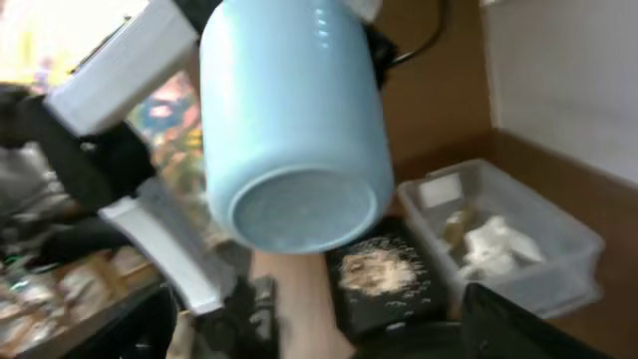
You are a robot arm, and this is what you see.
[request] Say the depth of the point at column 233, row 62.
[reply] About 12.5 cm.
[request] Looking at this photo, what's the depth of the point at column 230, row 186?
[reply] About 11.2 cm.
[request] Find the depth of the point at column 490, row 85.
[reply] About 93.9 cm.
[request] Is the point at column 363, row 114 in front of the point at column 370, row 250, as seen from the camera? Answer yes or no.
[reply] Yes.
[request] Report the point-to-point distance between the point at column 362, row 112 and the point at column 233, row 62.
[reply] About 5.3 cm.
[request] How far from the camera would you say the point at column 381, row 195 is?
[reply] About 12.2 cm.
